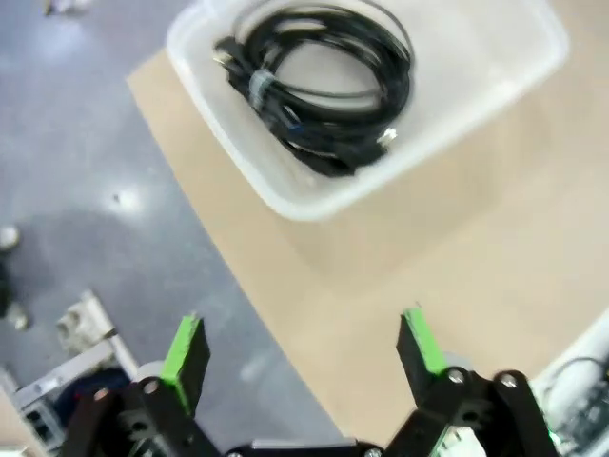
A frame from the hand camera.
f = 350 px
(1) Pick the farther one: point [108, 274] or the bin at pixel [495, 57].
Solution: Point [108, 274].
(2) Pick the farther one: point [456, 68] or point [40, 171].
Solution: Point [40, 171].
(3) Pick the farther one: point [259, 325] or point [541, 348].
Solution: Point [259, 325].
